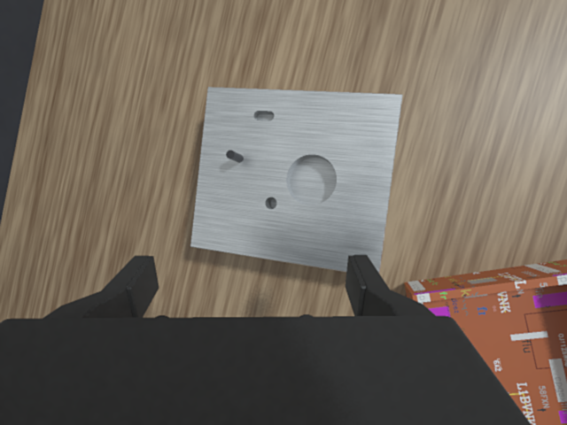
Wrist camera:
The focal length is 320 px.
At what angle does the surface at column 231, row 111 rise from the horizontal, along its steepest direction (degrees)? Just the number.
0

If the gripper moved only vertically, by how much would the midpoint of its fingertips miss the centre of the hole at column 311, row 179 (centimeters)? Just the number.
5

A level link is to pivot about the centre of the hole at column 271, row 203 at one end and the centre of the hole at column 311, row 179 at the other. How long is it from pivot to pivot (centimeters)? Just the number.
3

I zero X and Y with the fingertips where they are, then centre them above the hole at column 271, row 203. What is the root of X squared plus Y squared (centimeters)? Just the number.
3

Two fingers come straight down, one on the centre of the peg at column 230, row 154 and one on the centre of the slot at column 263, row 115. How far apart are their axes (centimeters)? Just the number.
3

